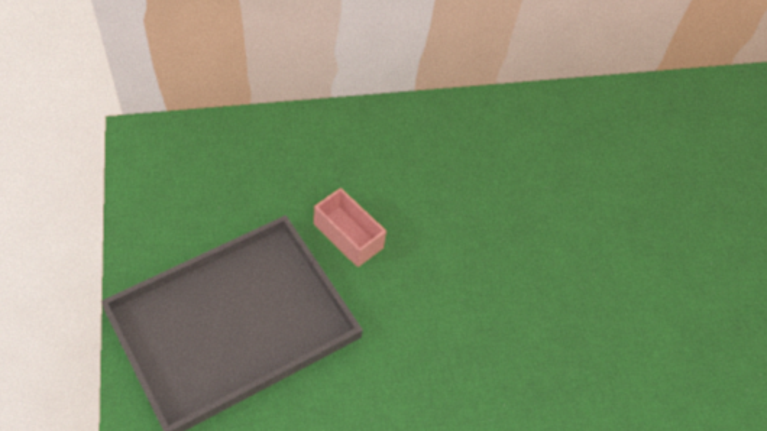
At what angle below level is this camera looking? 56°
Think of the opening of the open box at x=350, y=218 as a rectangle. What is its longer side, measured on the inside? 79 mm
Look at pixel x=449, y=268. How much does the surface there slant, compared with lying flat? 0°
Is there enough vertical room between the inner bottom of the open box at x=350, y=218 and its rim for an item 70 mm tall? no
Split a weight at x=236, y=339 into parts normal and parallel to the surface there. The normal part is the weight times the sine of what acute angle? 90°
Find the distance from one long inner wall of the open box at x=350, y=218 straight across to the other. 39 mm
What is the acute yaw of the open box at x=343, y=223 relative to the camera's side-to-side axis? 47°
